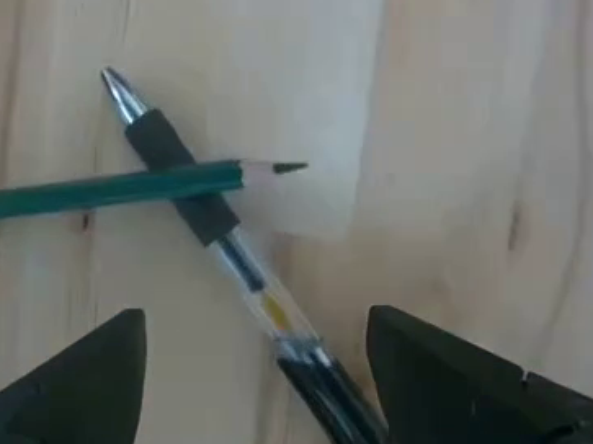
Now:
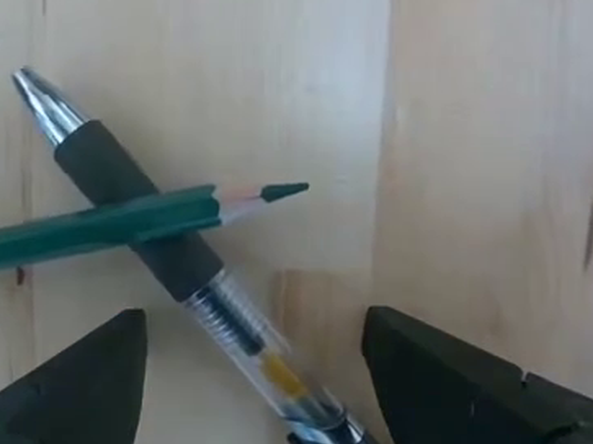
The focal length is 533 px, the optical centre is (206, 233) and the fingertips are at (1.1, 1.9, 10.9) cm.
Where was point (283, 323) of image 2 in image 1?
[279, 271]
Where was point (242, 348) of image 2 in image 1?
[247, 285]
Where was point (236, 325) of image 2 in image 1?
[244, 267]
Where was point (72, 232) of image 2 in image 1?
[129, 187]
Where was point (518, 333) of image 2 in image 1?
[455, 297]
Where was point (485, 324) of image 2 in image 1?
[430, 284]
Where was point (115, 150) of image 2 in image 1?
[168, 131]
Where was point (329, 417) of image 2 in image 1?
[308, 344]
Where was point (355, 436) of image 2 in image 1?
[327, 361]
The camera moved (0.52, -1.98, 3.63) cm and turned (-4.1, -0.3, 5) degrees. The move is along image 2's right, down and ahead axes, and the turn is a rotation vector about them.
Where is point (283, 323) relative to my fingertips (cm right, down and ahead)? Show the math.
Match in image 1: (279, 271)
Lens distortion: small
With the camera's turn undone = (279, 271) rotated by (4.1, 0.3, -5) degrees = (283, 226)
Disparity in y = 226 - 323 = -97 px
Pixels from centre = 226 - 233 = -7 px
Depth = (focal length * move down - pixels from centre * move ahead) / disparity = (533 * (-1.98) - (-7) * 3.63) / (-97) = (-1055.34 - (-25.41)) / (-97) = -1029.93 / (-97) = 10.6 cm
Right of the camera = (x - centre x) * depth / focal length = (283 - 206) * 10.6 / 533 = 1.5 cm
Down from the camera = (y - centre y) * depth / focal length = (323 - 233) * 10.6 / 533 = 1.8 cm
From the fingertips = (right, down, depth) - fingertips = (1.5, 1.8, 10.6) - (1.1, 1.9, 10.9) = (0.4, -0.1, -0.3) cm
Between the fingers? yes
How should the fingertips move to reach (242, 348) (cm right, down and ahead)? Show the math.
Match in image 1: (247, 285)
Lens distortion: small
With the camera's turn undone = (247, 285) rotated by (4.1, 0.3, -5) degrees = (252, 243)
Disparity in y = 243 - 348 = -105 px
Pixels from centre = 243 - 233 = 10 px
Depth = (focal length * move down - pixels from centre * move ahead) / disparity = (533 * (-1.98) - 10 * 3.63) / (-105) = (-1055.34 - 36.3) / (-105) = -1091.64 / (-105) = 10.4 cm
Right of the camera = (x - centre x) * depth / focal length = (242 - 206) * 10.4 / 533 = 0.7 cm
Down from the camera = (y - centre y) * depth / focal length = (348 - 233) * 10.4 / 533 = 2.2 cm
From the fingertips = (right, down, depth) - fingertips = (0.7, 2.2, 10.4) - (1.1, 1.9, 10.9) = (-0.4, 0.3, -0.5) cm
Between the fingers? yes
